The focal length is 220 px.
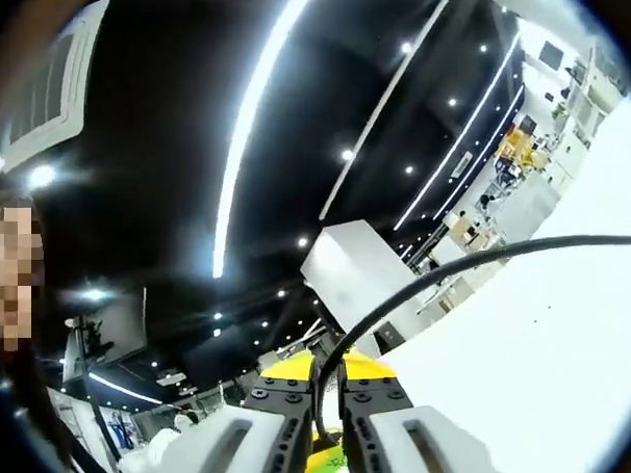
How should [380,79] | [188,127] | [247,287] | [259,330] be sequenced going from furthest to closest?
[259,330], [247,287], [380,79], [188,127]

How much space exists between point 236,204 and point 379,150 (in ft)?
7.744

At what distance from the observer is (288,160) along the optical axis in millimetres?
2645

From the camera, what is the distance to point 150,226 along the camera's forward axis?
6.716 ft

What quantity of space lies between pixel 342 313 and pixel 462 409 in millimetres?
3302

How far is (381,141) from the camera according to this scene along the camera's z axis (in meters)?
3.200

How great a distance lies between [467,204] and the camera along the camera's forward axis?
532.4 cm

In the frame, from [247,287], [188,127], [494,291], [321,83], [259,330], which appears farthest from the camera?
[259,330]

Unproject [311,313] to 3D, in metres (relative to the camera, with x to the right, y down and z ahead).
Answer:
(-0.106, 1.983, 5.442)

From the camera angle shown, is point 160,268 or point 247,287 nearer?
point 160,268

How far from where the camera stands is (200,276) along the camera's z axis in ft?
10.013

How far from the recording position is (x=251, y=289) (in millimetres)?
4077

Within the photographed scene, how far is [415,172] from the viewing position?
4.298 m

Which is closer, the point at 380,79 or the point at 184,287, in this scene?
the point at 380,79

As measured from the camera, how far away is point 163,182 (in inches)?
72.91

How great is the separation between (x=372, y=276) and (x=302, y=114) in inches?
91.09

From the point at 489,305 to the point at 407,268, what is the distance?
319.6 centimetres

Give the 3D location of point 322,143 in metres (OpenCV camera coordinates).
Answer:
(0.078, -1.218, 2.714)

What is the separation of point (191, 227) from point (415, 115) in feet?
12.619

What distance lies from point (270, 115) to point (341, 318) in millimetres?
3070

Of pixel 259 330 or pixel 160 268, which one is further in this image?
pixel 259 330

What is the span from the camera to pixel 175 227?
227.5 cm

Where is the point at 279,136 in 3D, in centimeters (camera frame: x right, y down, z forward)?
(-41.8, -114.4, 231.6)
